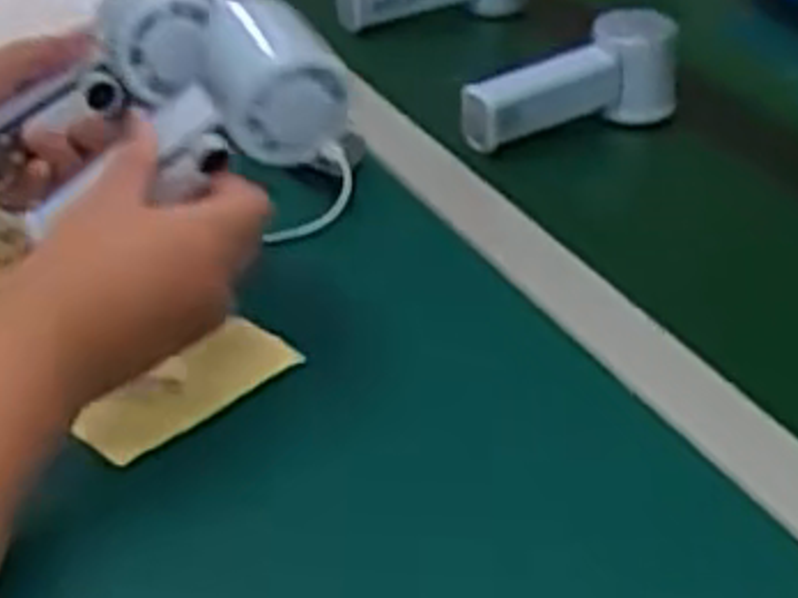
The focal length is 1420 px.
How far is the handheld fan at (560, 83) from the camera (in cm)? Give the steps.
Endpoints: (460, 97), (677, 60)
Physical size ~ 13.8 cm
Size in the image = sqrt((677 - 460)**2 + (97 - 60)**2) = 220 px
Distance from the camera = focal length * physical size / size in the image = 1420 * 13.8 / 220 = 89.1 cm
